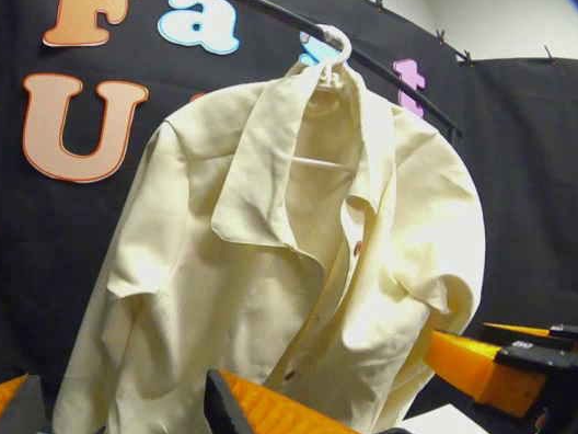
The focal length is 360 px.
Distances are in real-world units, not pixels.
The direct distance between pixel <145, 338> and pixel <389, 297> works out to 266 mm.
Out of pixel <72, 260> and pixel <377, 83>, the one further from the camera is pixel <377, 83>.
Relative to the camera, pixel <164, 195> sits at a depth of 332 mm.
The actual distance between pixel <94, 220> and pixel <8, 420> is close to 830 mm.
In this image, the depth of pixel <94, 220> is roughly 788 mm.
